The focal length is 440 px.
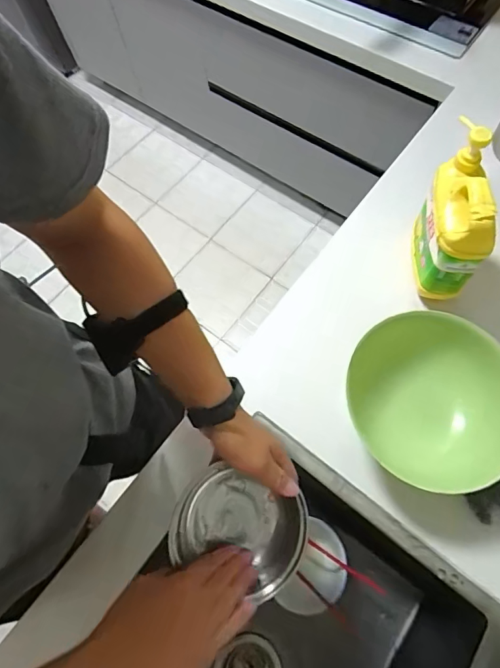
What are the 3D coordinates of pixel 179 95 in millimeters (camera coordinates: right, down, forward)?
(-269, -923, 1581)

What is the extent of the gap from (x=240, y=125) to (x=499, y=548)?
143.6cm

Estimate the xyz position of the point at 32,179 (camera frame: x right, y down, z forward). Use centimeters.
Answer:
(-14.5, -10.6, 28.8)

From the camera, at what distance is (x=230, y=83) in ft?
4.393

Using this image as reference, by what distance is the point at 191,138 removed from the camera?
1836 millimetres

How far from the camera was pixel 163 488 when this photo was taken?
0.667 m

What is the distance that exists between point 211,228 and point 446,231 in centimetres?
123.9

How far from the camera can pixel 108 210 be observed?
418 millimetres

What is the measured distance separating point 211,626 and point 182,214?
1466 mm

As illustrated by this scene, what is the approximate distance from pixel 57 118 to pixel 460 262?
511 mm

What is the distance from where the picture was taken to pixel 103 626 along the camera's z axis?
428 mm

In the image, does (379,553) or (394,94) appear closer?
(379,553)

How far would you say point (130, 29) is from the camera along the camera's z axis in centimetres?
141.7

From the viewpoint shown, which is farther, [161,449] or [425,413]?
[161,449]

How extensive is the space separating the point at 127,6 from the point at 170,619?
1.636 meters

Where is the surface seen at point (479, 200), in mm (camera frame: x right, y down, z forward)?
(289, -171, 522)

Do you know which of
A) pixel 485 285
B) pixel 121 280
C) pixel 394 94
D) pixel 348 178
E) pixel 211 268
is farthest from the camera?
pixel 211 268

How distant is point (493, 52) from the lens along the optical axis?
0.880 m

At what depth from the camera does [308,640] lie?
0.776 meters

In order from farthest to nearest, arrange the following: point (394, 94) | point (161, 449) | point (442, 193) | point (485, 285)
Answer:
point (394, 94) → point (485, 285) → point (161, 449) → point (442, 193)

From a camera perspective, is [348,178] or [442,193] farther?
[348,178]

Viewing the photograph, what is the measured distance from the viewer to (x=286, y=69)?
115.3cm

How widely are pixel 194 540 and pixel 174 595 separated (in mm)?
60
